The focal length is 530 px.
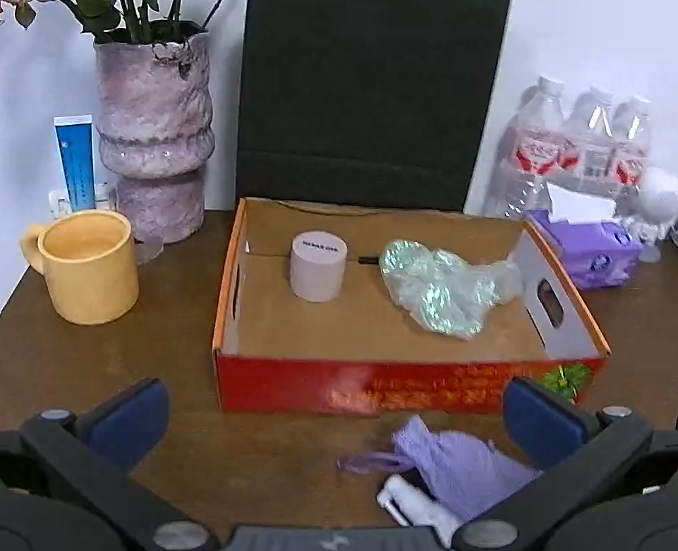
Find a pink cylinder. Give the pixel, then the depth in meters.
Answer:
[319,267], 0.503 meters

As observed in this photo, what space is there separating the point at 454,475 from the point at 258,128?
36.3cm

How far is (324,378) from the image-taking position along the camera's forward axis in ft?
1.261

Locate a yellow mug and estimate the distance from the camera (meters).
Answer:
(88, 267), 0.429 meters

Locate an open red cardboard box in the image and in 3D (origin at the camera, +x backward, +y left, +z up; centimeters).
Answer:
[398, 385], at (-39.7, -4.6, -8.4)

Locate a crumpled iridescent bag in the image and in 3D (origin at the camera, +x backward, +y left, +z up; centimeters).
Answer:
(441, 288), at (-49.8, -9.7, -1.2)

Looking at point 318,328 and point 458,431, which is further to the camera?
point 318,328

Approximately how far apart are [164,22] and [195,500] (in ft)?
1.429

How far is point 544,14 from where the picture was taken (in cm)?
55.3

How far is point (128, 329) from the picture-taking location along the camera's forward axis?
0.471 metres

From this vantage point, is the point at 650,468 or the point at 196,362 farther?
the point at 196,362

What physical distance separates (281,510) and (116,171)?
1.228ft

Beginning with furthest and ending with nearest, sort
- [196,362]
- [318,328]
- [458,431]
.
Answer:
1. [318,328]
2. [196,362]
3. [458,431]

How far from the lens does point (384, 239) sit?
1.892ft

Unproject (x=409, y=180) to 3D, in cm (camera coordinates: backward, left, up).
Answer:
(-54.5, -7.4, 10.0)

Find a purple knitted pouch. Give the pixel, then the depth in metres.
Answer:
(458,466), 0.343 metres

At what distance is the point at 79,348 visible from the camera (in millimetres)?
439

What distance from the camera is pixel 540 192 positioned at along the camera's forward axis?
619 mm

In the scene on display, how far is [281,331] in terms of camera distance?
1.607 feet

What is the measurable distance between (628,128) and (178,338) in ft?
1.989

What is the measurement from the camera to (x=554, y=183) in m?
0.626

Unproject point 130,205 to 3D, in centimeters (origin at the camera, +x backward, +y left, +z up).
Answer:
(-55.7, 23.4, 7.7)

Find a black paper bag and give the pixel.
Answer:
[367, 89]
